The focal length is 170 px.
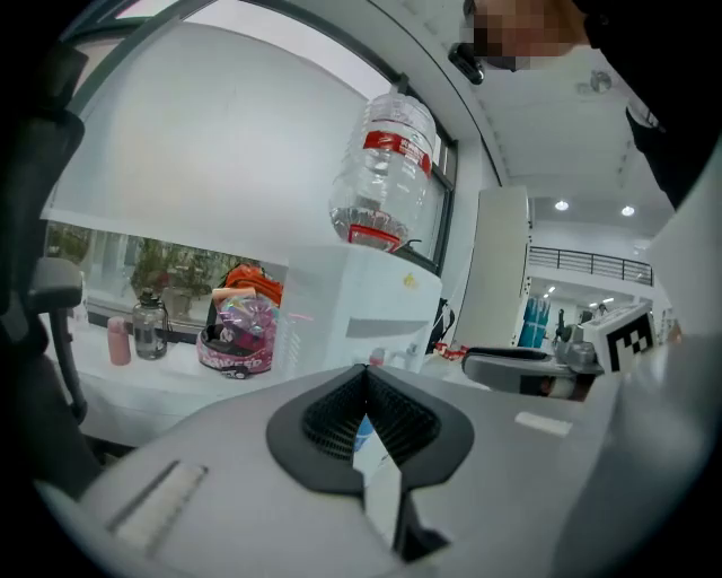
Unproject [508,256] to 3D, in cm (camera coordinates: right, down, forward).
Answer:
(105.6, -21.6, 100.4)

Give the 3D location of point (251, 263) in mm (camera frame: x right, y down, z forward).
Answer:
(-481, -99, 654)

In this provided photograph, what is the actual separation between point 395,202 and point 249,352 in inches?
21.75

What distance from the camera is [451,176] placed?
1.365 meters

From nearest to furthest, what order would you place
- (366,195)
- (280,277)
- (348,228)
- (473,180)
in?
1. (366,195)
2. (348,228)
3. (280,277)
4. (473,180)

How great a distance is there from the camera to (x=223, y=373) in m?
0.405

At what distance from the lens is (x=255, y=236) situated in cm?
63.9

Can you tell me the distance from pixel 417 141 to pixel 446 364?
1.010 meters

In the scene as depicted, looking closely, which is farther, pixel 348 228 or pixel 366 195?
pixel 348 228

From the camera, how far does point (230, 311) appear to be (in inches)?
16.73

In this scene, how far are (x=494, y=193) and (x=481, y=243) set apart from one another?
1.508 ft

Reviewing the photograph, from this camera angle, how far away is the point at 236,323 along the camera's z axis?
0.416 metres

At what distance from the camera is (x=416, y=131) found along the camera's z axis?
30.0cm

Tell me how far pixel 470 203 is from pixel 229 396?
6.212ft

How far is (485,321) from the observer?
41.85 inches

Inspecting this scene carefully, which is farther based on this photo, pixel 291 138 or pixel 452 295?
pixel 452 295

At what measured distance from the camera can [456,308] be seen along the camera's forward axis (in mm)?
1242

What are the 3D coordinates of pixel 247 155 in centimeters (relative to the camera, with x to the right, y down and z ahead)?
(-48.5, -55.5, 52.8)

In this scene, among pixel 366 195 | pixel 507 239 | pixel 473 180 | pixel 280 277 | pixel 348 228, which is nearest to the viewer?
pixel 366 195

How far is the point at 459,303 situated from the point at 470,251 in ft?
1.407

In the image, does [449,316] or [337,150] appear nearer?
[337,150]

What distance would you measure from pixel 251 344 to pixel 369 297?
41.9 centimetres

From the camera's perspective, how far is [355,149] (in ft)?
1.036
